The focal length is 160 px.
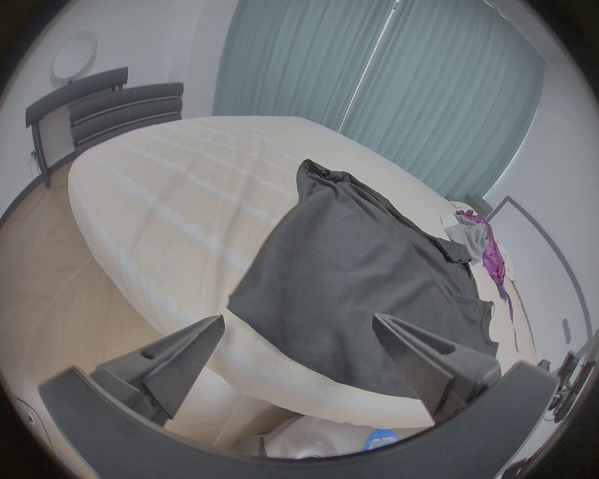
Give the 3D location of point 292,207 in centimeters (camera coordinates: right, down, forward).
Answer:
(-0.9, -5.0, 24.5)

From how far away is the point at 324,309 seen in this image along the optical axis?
148 millimetres

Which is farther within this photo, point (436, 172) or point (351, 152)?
point (436, 172)

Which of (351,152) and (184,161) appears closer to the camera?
(184,161)

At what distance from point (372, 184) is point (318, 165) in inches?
8.41

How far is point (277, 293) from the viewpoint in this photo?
0.14 metres

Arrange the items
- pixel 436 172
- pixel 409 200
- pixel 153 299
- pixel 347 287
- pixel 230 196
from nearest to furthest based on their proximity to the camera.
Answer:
pixel 153 299, pixel 347 287, pixel 230 196, pixel 409 200, pixel 436 172

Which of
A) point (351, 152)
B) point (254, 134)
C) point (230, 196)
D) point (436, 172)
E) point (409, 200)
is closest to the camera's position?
point (230, 196)

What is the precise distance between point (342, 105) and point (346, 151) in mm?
1003

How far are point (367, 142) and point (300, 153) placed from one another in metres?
1.31

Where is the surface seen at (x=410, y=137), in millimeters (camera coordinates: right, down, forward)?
(1025, -946, 1149)

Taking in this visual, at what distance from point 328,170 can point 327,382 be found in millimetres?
358

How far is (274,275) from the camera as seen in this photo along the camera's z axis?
15.0cm

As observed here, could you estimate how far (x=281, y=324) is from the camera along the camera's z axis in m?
0.13

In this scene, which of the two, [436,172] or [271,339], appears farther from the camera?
[436,172]

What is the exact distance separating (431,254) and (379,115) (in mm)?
1496

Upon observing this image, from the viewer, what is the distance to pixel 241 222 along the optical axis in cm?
19.3

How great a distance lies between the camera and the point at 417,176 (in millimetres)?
1329

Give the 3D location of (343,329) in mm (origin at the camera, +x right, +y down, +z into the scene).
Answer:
(42, 85, 139)

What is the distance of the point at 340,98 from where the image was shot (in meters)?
1.17

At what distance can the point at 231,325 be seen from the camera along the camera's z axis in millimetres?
118

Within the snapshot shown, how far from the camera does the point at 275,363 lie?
0.360 ft

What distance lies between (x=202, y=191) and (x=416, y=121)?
1757 mm
